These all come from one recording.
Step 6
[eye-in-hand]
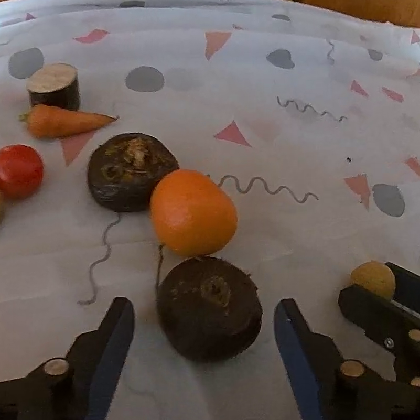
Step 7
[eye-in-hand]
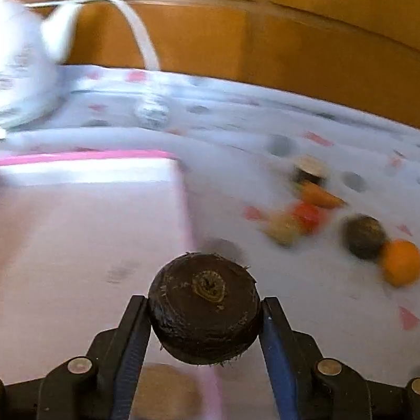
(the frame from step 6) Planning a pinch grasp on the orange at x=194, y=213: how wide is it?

4.0 cm.

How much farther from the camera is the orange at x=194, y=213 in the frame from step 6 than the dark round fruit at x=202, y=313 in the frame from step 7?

2.8 cm.

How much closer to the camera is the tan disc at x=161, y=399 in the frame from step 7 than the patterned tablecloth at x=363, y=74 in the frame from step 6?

18.2 cm.

